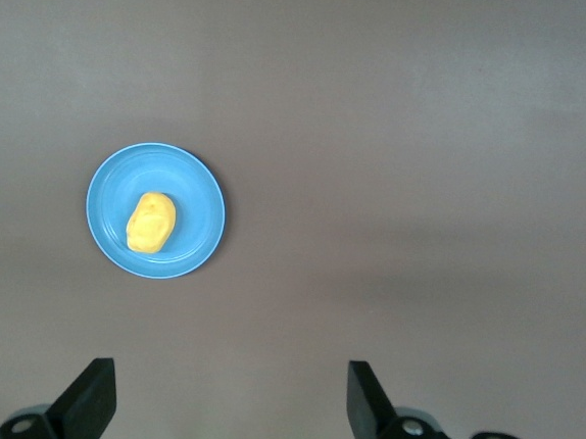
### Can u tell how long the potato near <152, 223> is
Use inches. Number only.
3.5

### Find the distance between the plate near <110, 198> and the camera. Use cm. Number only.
58.1

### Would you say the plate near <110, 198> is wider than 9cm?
yes

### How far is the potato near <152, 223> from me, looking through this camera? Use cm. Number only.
54.8

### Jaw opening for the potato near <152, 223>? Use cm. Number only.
6.0

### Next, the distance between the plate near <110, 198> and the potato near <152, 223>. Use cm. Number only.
8.6

